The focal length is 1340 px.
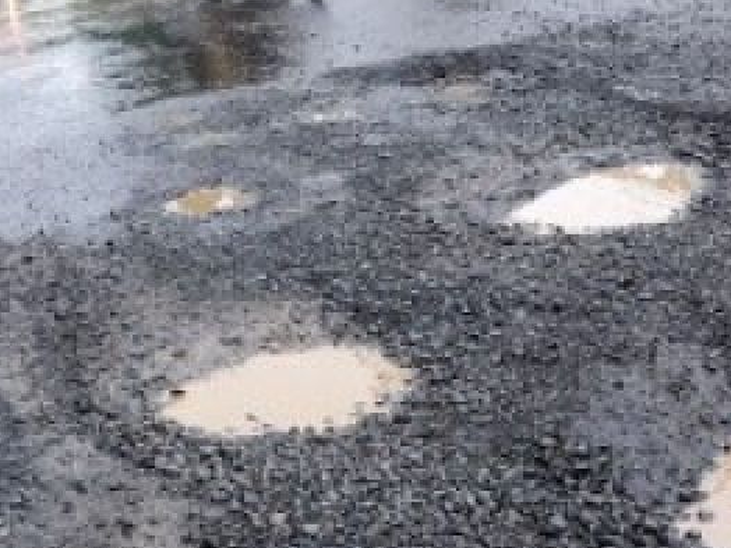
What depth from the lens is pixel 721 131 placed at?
497 centimetres

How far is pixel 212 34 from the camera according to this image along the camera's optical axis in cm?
905

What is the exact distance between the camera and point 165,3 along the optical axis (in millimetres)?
11179

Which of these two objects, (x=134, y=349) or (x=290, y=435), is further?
(x=134, y=349)

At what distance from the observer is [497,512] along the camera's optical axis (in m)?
2.48

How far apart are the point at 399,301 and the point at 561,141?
1671mm

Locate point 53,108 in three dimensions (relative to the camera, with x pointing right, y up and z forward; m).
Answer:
(-1.67, 0.89, 7.07)

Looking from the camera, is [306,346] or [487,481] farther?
[306,346]

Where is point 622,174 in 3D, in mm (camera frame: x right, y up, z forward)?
(846, 327, 4563)

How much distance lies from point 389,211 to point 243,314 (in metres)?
0.93

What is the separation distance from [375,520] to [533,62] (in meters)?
4.53

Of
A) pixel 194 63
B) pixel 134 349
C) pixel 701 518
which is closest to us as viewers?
pixel 701 518

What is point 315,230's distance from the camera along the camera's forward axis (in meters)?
4.31

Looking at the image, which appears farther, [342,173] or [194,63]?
[194,63]

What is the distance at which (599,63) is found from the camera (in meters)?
6.47

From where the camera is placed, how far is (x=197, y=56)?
26.9 ft

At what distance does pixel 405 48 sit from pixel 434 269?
3.93 meters

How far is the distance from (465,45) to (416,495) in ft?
17.0

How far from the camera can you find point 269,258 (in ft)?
13.4

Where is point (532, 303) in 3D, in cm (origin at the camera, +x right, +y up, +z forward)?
(42, -8, 349)

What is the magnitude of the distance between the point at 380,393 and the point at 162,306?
96cm

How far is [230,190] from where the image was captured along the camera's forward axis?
194 inches

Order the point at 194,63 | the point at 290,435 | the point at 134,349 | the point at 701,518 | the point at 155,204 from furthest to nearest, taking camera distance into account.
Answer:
the point at 194,63 > the point at 155,204 > the point at 134,349 > the point at 290,435 > the point at 701,518
